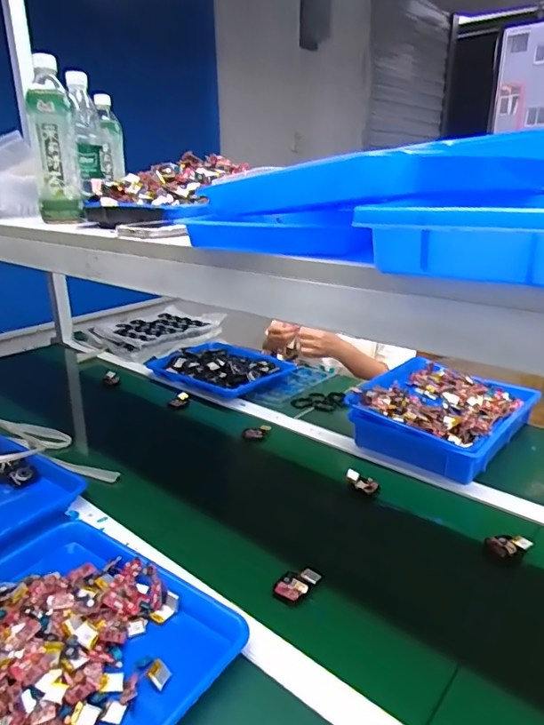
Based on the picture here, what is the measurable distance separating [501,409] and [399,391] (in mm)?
191

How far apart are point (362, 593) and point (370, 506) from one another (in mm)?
180

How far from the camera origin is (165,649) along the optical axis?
54.4cm

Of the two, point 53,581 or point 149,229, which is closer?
point 149,229

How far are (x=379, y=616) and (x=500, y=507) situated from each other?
314 millimetres

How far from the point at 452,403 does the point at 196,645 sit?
650 mm

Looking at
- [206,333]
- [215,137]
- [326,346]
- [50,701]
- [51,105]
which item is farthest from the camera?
[215,137]

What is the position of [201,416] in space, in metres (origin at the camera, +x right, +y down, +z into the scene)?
(-0.147, 0.112, 1.063)

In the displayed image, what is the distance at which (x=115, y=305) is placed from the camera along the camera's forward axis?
70.00 inches

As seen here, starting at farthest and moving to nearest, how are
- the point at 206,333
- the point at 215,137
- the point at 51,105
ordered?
the point at 215,137
the point at 206,333
the point at 51,105

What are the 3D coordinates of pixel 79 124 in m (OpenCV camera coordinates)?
(-0.301, -0.372, 0.797)

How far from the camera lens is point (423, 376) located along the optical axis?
3.457 feet

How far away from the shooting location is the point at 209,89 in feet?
7.051

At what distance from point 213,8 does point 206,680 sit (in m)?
2.385

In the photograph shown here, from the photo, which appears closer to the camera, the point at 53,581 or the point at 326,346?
the point at 53,581

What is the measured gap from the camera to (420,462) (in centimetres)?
85.7

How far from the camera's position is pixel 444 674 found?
1.680 feet

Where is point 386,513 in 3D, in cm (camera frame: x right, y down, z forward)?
(17.0, 22.6, 75.9)

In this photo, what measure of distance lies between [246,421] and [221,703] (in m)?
0.575

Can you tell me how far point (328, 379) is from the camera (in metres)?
1.220

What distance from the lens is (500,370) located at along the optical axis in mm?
2265

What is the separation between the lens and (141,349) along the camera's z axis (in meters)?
1.342

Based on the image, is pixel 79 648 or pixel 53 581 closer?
pixel 79 648
